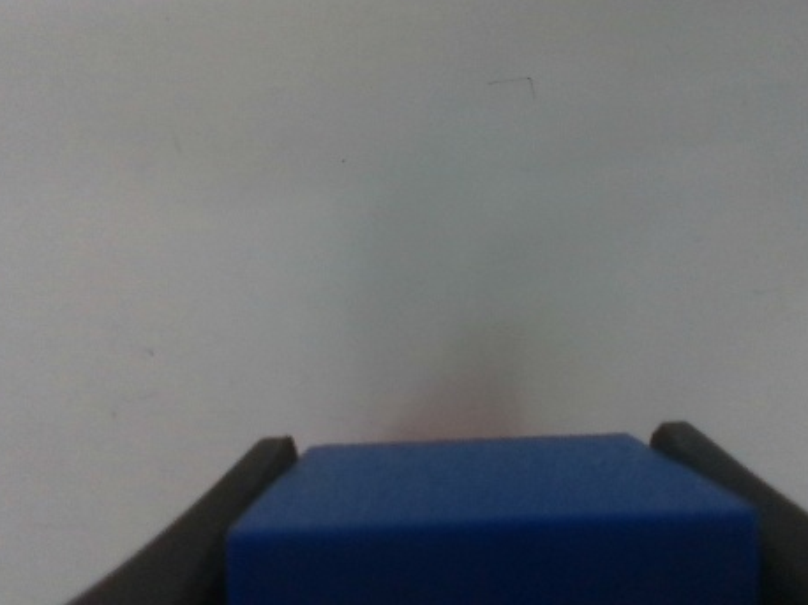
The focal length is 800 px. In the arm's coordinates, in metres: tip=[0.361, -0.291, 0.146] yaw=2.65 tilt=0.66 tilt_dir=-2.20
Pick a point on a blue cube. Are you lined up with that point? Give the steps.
Blue cube: at (493, 517)
Going straight down, the gripper lands at: (490, 483)
Gap right in the picture ≈ -0.002 m
Gap up in the picture ≈ -0.005 m
Picture right, in the arm's axes = (cos(yaw), sin(yaw)) = (cos(2.65), sin(2.65)) = (-0.882, 0.472)
Picture up, in the arm's axes = (-sin(yaw), cos(yaw)) = (-0.472, -0.882)
Move = gap right × picture right + gap up × picture up = -0.002 × (-0.882, 0.472) + (-0.005) × (-0.472, -0.882) = (0.004, 0.003) m
New position = tip + move = (0.361, -0.291) + (0.004, 0.003) = (0.365, -0.288) m
Distance to move = √(0.004² + 0.003²) = 0.005 m
Lined up (within 0.02 m)? 0.005 < 0.02, so yes
